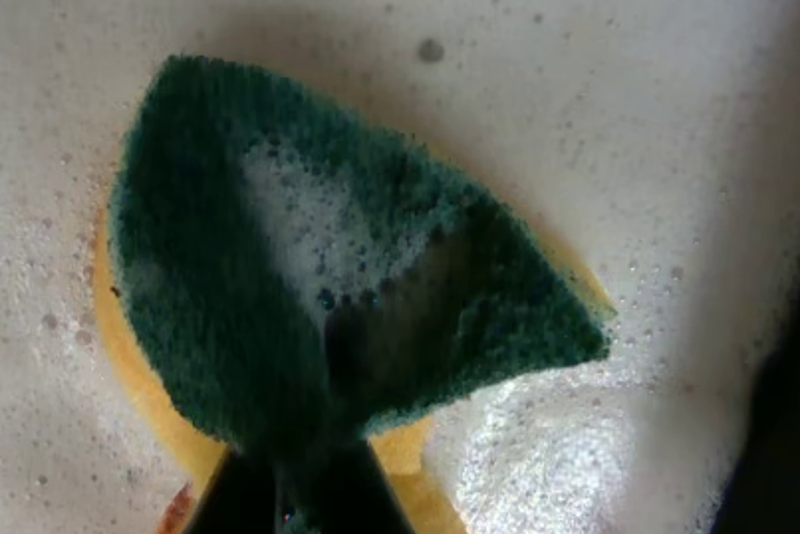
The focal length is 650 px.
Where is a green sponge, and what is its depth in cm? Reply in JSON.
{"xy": [346, 290], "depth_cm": 7.7}
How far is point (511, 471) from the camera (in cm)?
11.4
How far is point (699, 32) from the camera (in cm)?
10.1
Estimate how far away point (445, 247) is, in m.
0.078
